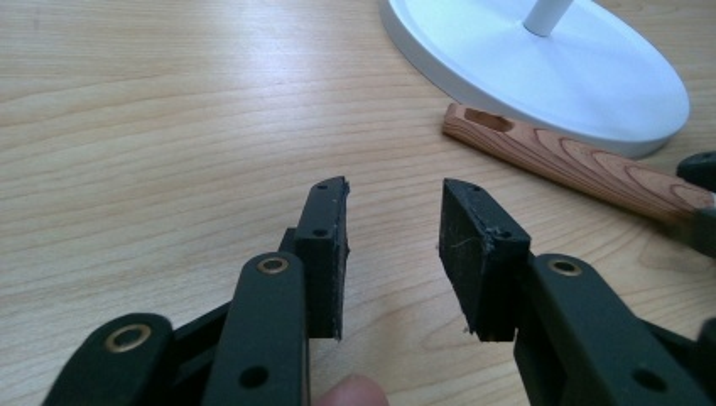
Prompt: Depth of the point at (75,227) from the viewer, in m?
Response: 0.108 m.

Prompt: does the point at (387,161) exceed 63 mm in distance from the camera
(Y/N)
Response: Y.

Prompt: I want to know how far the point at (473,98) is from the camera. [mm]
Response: 184 mm.

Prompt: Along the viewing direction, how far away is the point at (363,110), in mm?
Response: 168 mm.

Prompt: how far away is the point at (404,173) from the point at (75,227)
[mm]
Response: 113 mm.

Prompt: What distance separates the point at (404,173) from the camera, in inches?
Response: 6.0 in.

